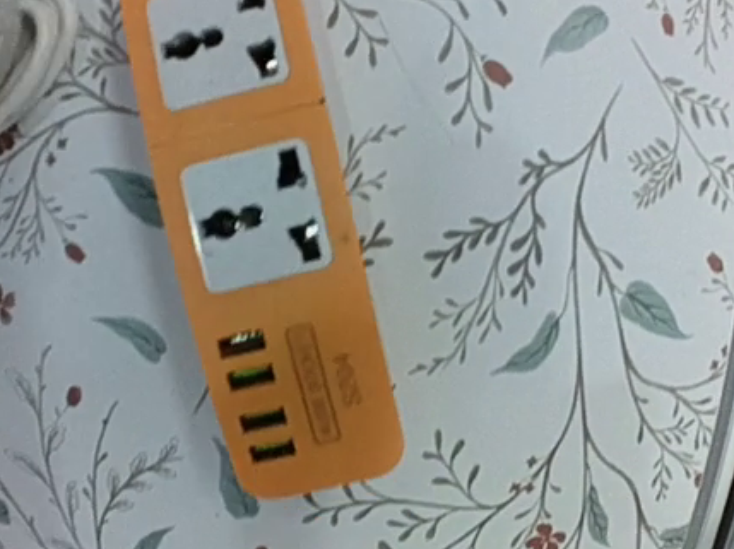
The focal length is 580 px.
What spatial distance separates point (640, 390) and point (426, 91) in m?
0.127

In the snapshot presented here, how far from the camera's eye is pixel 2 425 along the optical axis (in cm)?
18.0

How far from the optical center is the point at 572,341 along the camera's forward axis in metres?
0.187

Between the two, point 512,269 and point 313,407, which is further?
point 512,269

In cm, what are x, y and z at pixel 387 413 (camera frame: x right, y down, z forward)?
(0.6, 3.7, 15.5)

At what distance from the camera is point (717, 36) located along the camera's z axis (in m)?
0.178

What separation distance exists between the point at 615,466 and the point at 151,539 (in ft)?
0.566

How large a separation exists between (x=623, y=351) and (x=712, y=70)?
108 mm

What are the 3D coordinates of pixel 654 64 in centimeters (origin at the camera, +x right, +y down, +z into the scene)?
(10.0, -7.4, 17.8)

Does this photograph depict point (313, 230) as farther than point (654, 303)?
No

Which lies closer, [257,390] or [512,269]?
[257,390]

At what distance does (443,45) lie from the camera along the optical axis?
174 millimetres

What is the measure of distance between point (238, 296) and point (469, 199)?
7.8 centimetres

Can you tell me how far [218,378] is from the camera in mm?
152

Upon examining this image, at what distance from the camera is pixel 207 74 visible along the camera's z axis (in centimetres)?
14.3

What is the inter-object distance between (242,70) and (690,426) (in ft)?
0.645

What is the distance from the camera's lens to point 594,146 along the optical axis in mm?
180

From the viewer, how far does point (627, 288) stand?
186 millimetres

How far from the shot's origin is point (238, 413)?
153mm

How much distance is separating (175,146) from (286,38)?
0.132ft

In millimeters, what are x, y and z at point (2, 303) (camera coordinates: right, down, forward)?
(-126, 9, 176)
